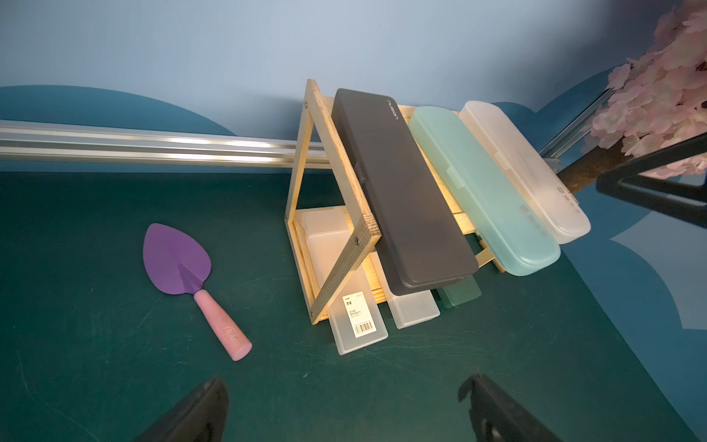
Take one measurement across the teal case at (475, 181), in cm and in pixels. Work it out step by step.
Real size ≈ 19.7 cm
Endpoints: (420, 107), (540, 268)
Size in the image = √((540 − 420)² + (268 − 107)²) = 201 px
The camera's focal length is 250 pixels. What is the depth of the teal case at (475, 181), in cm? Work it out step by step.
Depth = focal length × real size ÷ size in the image = 250 × 19.7 ÷ 201 = 24.5 cm
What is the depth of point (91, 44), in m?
0.278
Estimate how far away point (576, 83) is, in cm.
52.8
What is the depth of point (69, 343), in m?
0.267
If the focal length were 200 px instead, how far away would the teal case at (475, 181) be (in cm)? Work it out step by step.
Depth = focal length × real size ÷ size in the image = 200 × 19.7 ÷ 201 = 19.6 cm
